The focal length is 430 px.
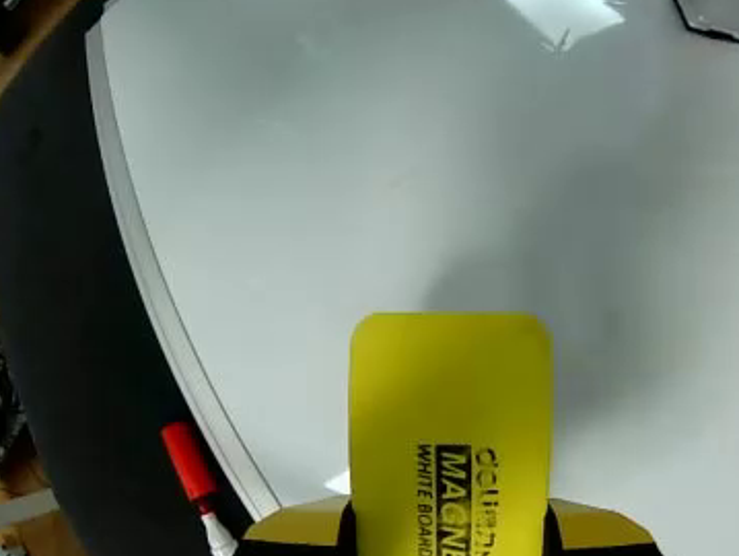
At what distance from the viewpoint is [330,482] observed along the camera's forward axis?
0.561 ft

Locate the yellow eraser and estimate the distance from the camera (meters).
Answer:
[449, 503], 0.085 meters

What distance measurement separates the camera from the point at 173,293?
203 millimetres

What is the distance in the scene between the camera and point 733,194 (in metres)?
0.147

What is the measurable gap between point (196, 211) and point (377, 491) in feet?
0.554

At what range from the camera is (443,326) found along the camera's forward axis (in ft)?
0.319

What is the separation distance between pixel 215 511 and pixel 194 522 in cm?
1.9

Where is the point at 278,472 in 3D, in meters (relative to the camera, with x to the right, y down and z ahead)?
(-0.043, 0.084, 0.177)

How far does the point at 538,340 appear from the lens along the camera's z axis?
0.307 ft

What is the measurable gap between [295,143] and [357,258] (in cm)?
6.6

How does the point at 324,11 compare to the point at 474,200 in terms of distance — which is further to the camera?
the point at 324,11

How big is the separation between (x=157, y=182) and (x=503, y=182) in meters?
0.180

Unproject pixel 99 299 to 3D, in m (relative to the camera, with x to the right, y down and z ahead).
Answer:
(-0.160, 0.008, 0.220)

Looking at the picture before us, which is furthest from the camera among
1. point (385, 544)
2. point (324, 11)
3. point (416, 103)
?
point (324, 11)

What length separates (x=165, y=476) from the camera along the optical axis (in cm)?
19.5

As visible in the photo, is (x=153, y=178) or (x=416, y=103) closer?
(x=416, y=103)

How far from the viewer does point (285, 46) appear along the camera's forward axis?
0.698 feet

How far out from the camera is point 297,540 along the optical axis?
7.6 centimetres
